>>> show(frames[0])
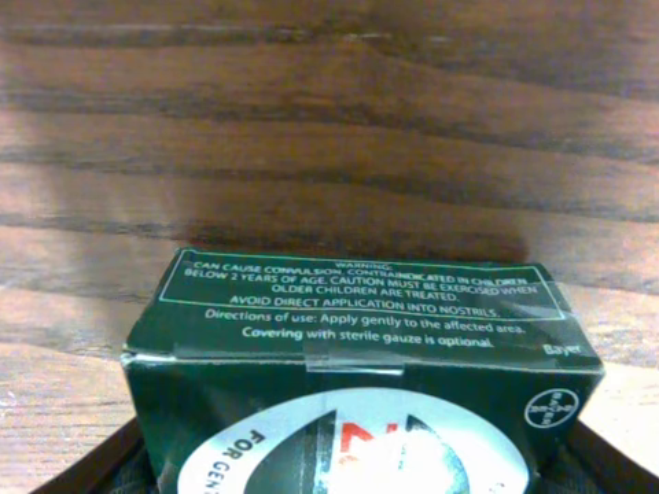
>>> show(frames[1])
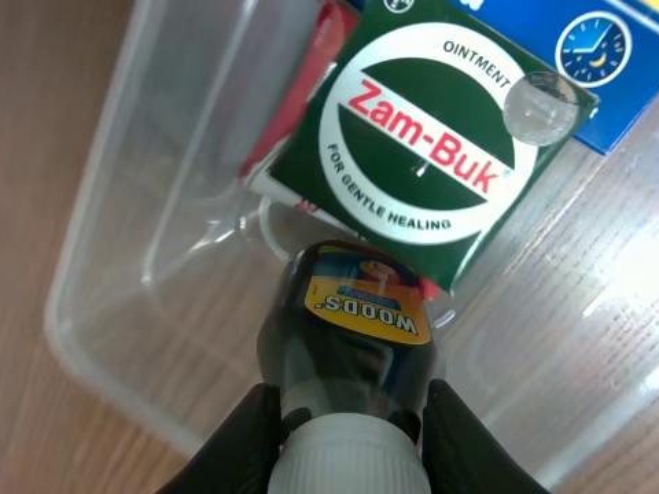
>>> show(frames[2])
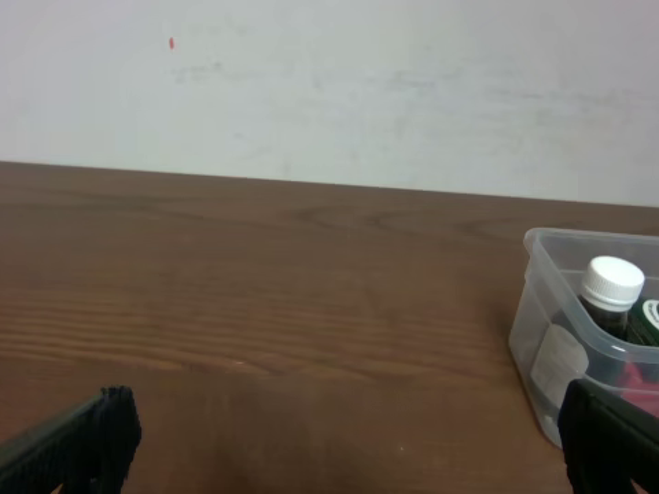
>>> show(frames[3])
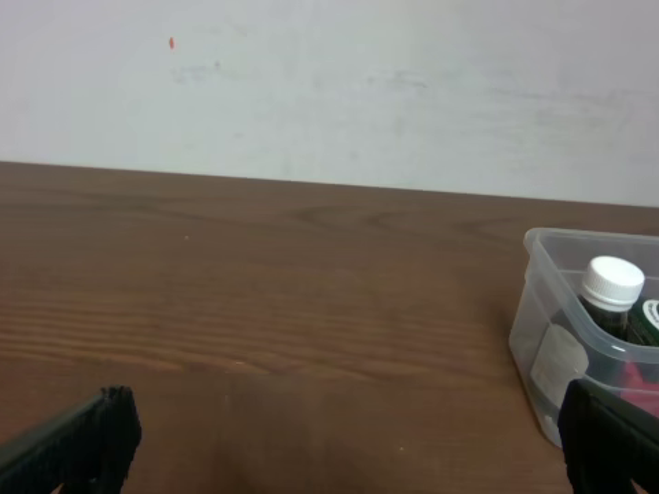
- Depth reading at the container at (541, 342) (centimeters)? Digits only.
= 29.7
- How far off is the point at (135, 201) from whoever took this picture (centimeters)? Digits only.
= 53.7
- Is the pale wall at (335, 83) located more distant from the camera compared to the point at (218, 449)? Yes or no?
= yes
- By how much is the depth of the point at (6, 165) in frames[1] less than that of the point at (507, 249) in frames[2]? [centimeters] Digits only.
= 25.8
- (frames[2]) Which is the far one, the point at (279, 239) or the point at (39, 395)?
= point at (279, 239)
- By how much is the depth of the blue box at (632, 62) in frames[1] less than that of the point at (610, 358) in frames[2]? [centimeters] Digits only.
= 9.9
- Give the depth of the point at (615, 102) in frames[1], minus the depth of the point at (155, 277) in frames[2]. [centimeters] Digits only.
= -27.7
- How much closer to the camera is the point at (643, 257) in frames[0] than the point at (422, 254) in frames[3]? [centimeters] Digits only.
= 39.3
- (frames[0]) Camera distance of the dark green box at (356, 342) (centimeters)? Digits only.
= 6.0
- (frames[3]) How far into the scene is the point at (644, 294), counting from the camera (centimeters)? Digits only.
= 33.7
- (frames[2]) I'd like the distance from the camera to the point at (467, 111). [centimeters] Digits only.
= 55.4
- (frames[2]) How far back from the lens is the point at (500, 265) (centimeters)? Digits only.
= 46.6
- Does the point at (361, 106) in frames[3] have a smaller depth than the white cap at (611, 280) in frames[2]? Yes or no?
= no
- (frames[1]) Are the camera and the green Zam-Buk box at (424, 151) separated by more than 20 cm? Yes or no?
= no
